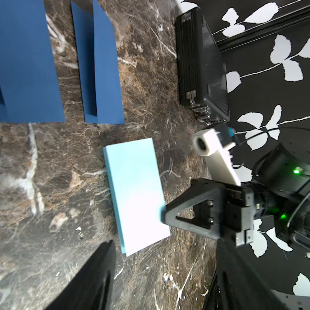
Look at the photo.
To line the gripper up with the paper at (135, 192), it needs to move 3 centimeters left.
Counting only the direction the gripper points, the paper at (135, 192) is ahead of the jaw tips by 9 centimeters.
